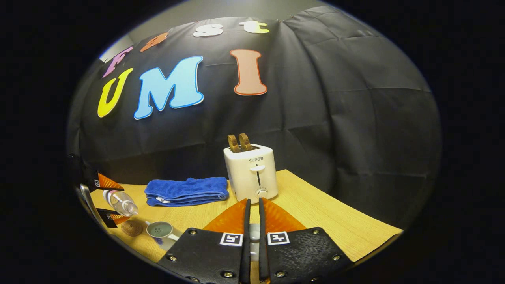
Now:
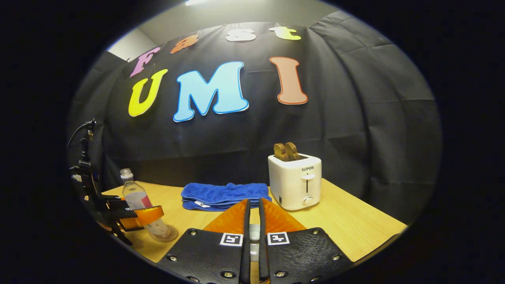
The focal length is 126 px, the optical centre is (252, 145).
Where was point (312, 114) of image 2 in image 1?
[271, 105]
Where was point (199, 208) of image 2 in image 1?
[160, 203]
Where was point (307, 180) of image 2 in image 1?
[257, 172]
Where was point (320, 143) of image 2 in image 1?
[281, 134]
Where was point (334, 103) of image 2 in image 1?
[295, 93]
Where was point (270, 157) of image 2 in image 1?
[224, 150]
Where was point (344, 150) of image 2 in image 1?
[306, 141]
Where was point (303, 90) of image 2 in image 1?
[262, 81]
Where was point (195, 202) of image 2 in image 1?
[157, 198]
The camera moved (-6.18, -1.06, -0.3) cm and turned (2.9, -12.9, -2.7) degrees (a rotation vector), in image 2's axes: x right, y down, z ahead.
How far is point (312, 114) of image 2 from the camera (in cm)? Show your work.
Same point in image 1: (271, 105)
Lens distortion: too large to triangulate
Depth ≈ 51.6 cm
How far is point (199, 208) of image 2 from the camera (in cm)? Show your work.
Same point in image 1: (160, 203)
Lens distortion: too large to triangulate
Depth ≈ 32.0 cm
